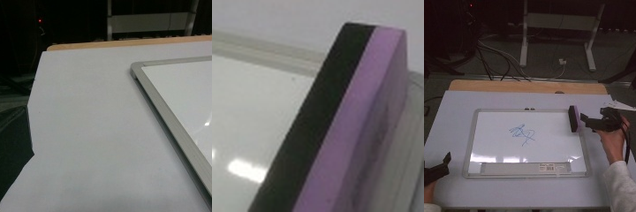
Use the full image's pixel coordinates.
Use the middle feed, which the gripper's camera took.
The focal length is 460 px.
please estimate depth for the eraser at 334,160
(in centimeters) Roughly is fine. 17 centimeters
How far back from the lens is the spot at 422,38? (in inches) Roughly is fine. 11 inches
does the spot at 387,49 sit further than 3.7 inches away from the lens yes
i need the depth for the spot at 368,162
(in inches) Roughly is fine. 7 inches
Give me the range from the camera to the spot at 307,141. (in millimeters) 172 millimeters
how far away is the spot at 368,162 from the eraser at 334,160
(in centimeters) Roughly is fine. 3 centimeters
